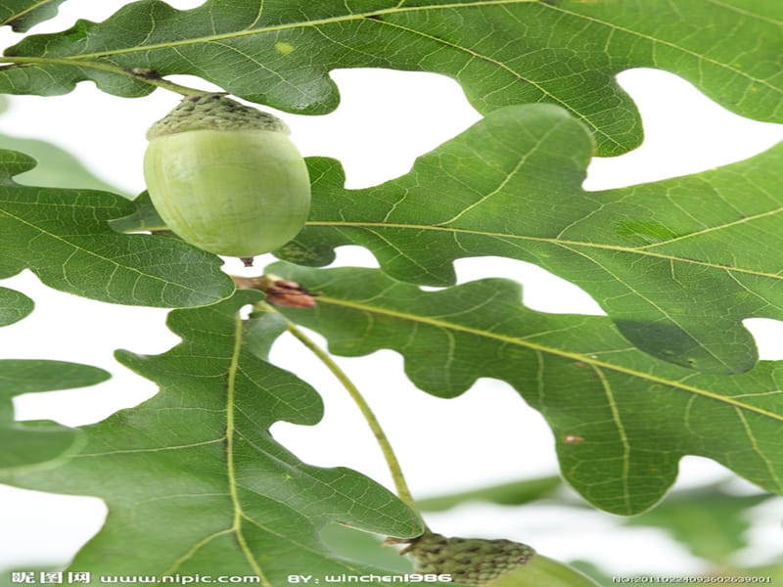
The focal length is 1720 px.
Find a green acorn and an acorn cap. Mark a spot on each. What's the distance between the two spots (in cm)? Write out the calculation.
Green acorn: pixel (226, 176), depth ≈ 18.0 cm
Acorn cap: pixel (213, 117), depth ≈ 18.3 cm
Gap in the image plane ≈ 0.7 cm
Depth gap = 18.3 − 18.0 = 0.3 cm
Total distance = √(gap in the image plane² + depth gap²) = √(0.7² + 0.3²) = 0.8 cm
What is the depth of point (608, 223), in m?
0.185
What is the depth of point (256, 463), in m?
0.188
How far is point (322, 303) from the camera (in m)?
0.233
